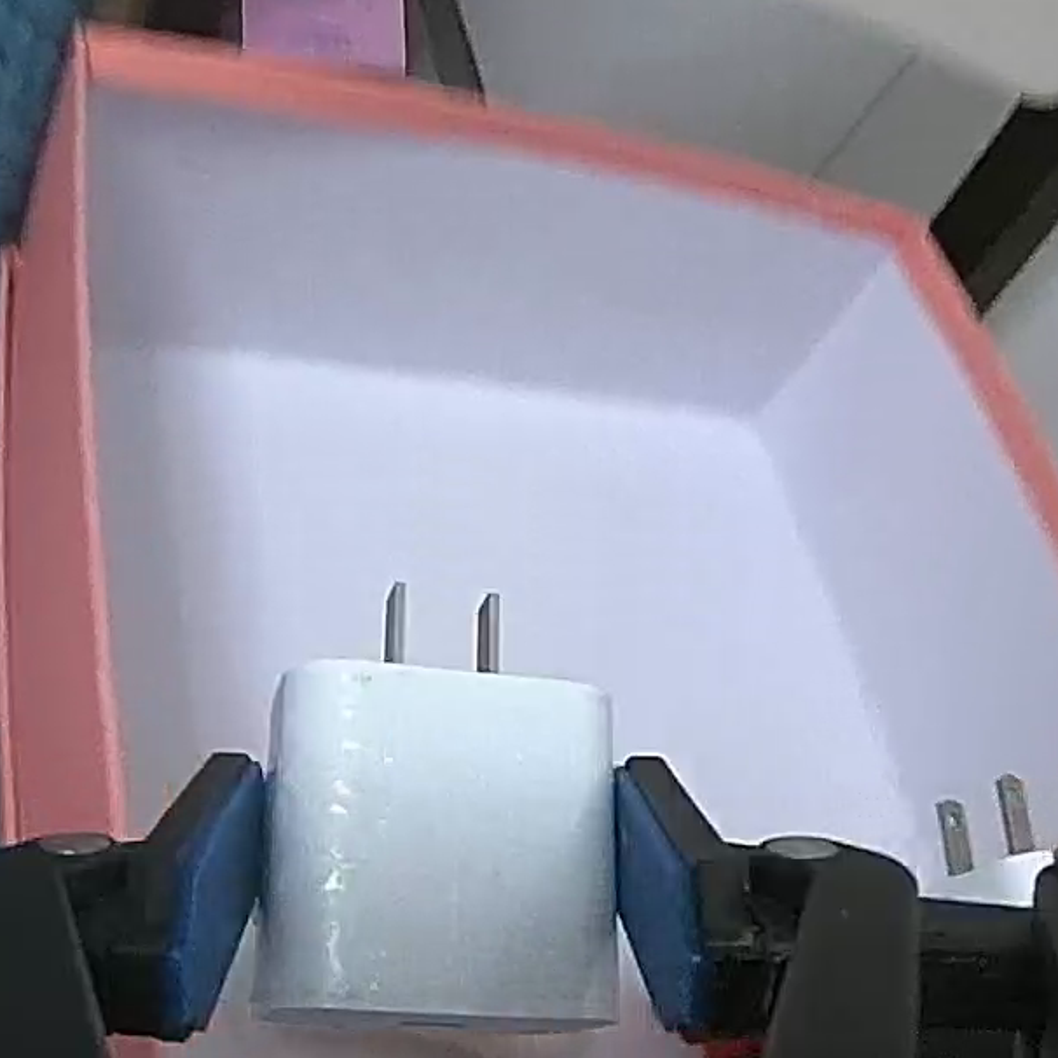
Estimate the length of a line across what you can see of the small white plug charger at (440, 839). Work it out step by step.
Real size ≈ 3.9 cm
Opposite edges: (434, 1023), (447, 669)
Size in the image = √((447 − 434)² + (1023 − 669)²) = 354 px
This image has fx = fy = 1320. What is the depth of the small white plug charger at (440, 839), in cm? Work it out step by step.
Depth = focal length × real size ÷ size in the image = 1320 × 3.9 ÷ 354 = 14.5 cm
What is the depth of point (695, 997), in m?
0.101
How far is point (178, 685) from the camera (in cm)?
37.6
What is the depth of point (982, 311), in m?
0.528
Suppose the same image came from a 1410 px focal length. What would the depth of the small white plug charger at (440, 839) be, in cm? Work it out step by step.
Depth = focal length × real size ÷ size in the image = 1410 × 3.9 ÷ 354 = 15.5 cm
